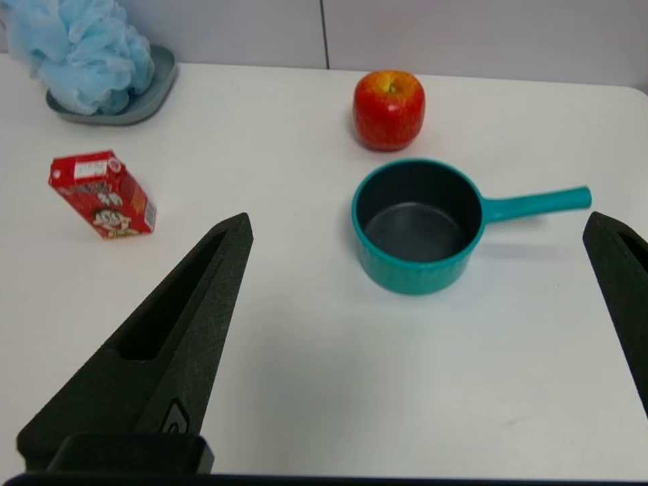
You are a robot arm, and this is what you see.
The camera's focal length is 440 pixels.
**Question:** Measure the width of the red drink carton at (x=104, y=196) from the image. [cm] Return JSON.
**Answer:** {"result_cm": 5.9}

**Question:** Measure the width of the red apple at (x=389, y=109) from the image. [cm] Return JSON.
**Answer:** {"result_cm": 7.5}

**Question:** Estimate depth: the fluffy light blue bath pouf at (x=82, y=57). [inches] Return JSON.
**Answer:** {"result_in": 17.2}

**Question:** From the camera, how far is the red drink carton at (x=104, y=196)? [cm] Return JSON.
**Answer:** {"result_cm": 37.4}

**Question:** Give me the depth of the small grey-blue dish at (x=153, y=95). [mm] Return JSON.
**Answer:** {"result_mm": 513}

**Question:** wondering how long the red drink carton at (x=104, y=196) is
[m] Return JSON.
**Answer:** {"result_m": 0.095}

